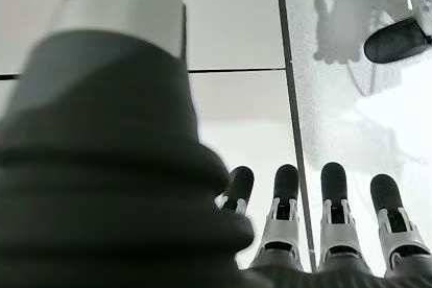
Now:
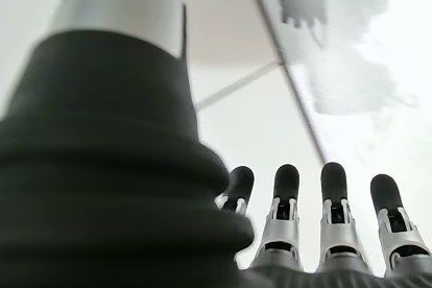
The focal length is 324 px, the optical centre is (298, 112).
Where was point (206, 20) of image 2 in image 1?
[227, 9]
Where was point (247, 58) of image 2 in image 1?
[256, 58]
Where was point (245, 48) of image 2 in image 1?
[257, 48]
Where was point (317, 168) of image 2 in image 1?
hidden
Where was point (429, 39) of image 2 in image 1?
out of view
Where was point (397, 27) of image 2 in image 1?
[404, 71]
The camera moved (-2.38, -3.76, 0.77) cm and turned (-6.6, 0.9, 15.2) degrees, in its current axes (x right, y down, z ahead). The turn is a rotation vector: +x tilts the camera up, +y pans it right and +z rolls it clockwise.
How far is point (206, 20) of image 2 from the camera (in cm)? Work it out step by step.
In image 1: (227, 9)
Lens distortion: small
Without the rotation = (227, 9) rotated by (6.6, -0.9, -15.2) degrees = (188, -10)
Disparity in y = -10 - 20 = -30 px
Pixels from centre = -10 - 112 = -122 px
Depth = (focal length * move down - pixels from centre * move ahead) / disparity = (324 * (-3.76) - (-122) * 0.77) / (-30) = (-1218.24 - (-93.94)) / (-30) = -1124.3 / (-30) = 37.5 cm
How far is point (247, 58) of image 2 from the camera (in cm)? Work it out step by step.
In image 1: (256, 58)
Lens distortion: small
Without the rotation = (256, 58) rotated by (6.6, -0.9, -15.2) degrees = (232, 33)
Disparity in y = 33 - 58 = -25 px
Pixels from centre = 33 - 112 = -79 px
Depth = (focal length * move down - pixels from centre * move ahead) / disparity = (324 * (-3.76) - (-79) * 0.77) / (-25) = (-1218.24 - (-60.83)) / (-25) = -1157.41 / (-25) = 46.3 cm
